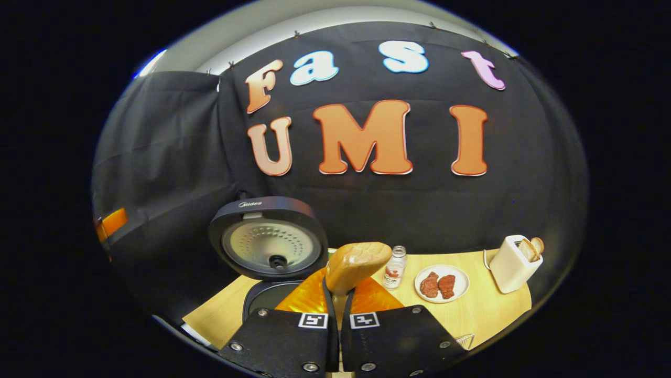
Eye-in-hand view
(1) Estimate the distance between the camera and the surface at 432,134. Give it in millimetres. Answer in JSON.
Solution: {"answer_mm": 501}
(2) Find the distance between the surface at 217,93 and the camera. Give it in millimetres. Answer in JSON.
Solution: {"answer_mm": 743}
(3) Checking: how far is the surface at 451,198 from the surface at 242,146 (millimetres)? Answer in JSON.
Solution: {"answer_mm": 1117}
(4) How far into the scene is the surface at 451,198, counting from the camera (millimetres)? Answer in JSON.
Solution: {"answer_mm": 539}
